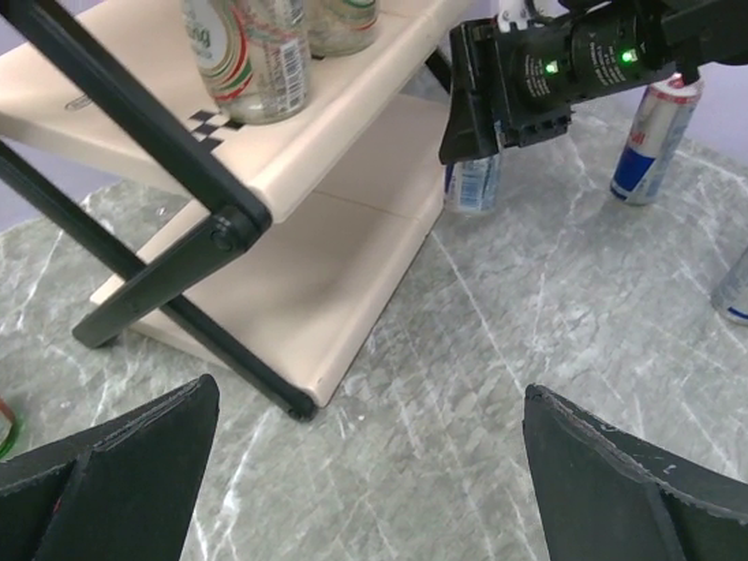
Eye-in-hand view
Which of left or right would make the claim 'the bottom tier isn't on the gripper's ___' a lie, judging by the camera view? Left.
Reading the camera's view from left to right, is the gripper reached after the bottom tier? Yes.
